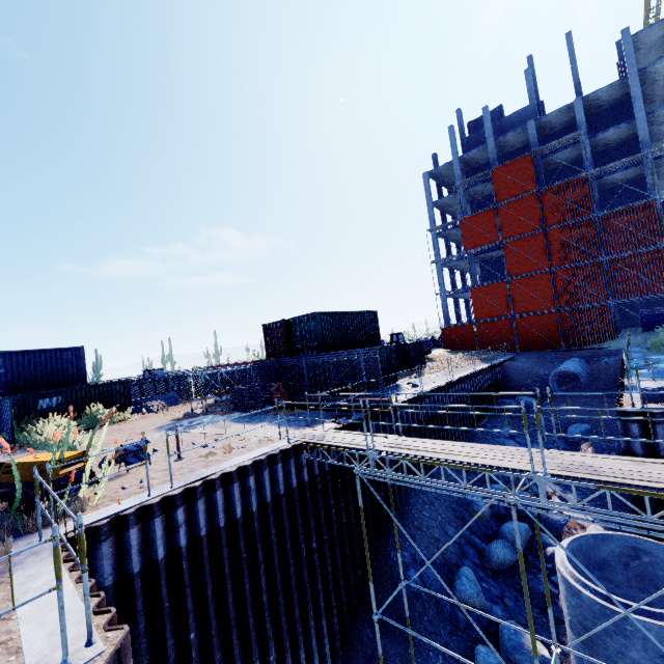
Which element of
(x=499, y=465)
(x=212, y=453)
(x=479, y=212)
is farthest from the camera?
(x=479, y=212)

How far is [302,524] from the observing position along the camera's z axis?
10.6m

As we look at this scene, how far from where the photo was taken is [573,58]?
126 ft

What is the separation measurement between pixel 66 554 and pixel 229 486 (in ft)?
12.1

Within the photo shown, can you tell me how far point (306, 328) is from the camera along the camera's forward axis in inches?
800

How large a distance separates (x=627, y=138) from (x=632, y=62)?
6222mm

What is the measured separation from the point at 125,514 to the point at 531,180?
133ft

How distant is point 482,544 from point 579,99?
40.1 m

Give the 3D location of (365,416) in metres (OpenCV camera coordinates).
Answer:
(1.37, 3.44, 13.52)

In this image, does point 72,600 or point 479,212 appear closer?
point 72,600

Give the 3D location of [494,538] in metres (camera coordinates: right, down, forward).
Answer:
(7.01, 8.94, 14.34)

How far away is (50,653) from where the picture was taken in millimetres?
3660

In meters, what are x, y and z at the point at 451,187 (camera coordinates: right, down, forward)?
(17.13, -20.69, 47.47)

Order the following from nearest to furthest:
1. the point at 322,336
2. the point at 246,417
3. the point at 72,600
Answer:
the point at 72,600 < the point at 246,417 < the point at 322,336

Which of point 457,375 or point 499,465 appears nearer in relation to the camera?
point 499,465

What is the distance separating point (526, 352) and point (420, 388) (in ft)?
70.8

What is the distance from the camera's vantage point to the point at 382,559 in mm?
12781

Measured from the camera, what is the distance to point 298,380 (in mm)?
18859

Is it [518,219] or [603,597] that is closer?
[603,597]

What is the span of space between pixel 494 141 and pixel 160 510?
4500 centimetres

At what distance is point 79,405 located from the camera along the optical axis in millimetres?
20859

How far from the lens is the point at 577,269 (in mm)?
31109

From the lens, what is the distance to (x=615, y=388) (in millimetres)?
22344
